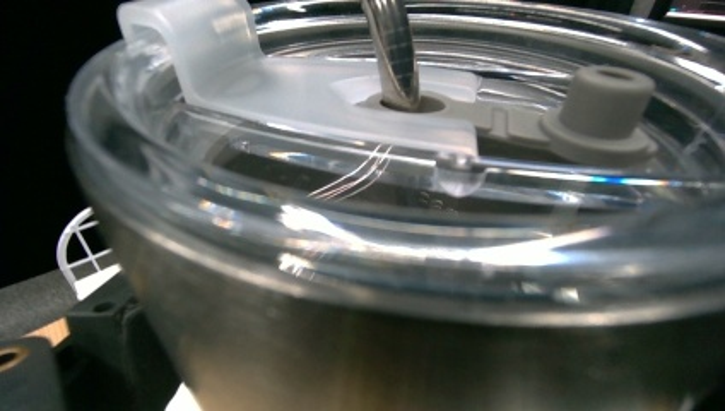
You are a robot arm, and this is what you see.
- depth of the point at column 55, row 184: 118.1 cm
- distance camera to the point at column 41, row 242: 125.6 cm
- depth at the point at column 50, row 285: 131.9 cm
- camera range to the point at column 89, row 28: 103.3 cm
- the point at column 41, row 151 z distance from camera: 111.6 cm
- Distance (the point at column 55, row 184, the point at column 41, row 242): 23.5 cm
